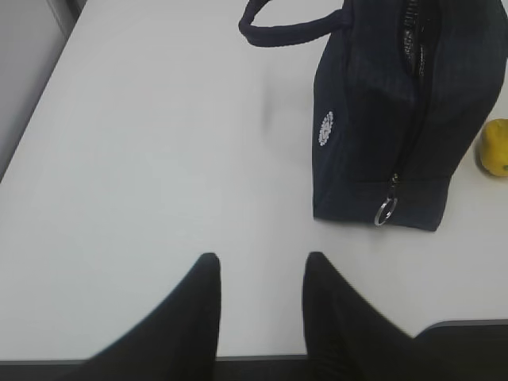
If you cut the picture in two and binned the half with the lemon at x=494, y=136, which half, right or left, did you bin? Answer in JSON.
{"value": "right"}
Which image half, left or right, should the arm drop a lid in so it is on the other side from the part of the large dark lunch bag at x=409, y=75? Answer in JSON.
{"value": "left"}
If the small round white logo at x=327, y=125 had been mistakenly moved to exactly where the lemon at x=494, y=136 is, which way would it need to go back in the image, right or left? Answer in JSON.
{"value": "left"}
